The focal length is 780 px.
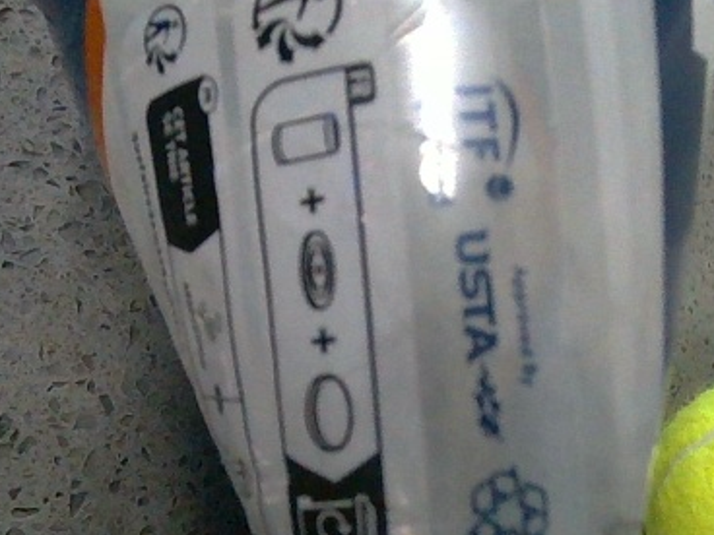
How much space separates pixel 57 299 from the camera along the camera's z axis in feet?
0.34

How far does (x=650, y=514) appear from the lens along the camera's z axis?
190mm

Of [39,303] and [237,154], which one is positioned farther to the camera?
[39,303]

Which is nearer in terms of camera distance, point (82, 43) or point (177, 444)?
point (82, 43)

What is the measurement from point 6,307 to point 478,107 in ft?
0.24

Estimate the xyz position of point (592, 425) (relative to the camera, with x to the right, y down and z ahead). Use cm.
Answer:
(1.7, 1.1, 5.6)

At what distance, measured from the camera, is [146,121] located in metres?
0.06

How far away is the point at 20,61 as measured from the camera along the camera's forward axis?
104 millimetres

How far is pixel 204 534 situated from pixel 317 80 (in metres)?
0.09

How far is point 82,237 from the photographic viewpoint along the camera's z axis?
10.8 centimetres

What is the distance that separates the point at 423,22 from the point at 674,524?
166mm

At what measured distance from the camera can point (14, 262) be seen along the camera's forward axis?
0.333ft

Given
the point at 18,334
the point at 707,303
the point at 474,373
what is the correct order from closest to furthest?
the point at 474,373 < the point at 18,334 < the point at 707,303

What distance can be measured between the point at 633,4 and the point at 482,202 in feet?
0.06

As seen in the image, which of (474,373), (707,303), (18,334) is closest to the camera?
(474,373)

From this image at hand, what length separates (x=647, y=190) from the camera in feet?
0.19

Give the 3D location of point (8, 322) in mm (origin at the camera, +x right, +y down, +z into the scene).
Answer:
(-46, 7, 101)

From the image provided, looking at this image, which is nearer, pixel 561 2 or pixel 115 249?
pixel 561 2

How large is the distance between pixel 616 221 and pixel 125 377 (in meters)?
0.08

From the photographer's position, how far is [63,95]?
0.11 meters

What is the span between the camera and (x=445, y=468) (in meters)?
0.05

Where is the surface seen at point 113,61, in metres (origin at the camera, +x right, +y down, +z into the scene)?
(-0.020, -0.017, 0.064)
